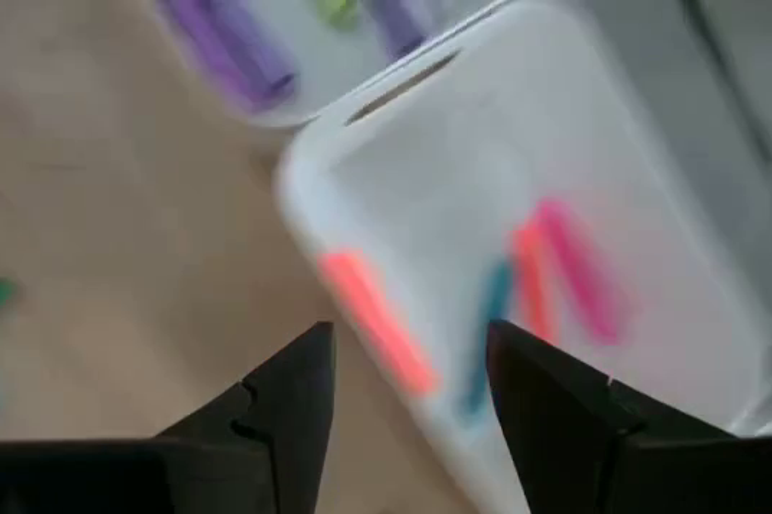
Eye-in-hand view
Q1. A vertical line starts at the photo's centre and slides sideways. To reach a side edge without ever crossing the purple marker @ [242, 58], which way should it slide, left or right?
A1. Right.

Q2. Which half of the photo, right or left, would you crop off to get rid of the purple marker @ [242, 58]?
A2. Left.

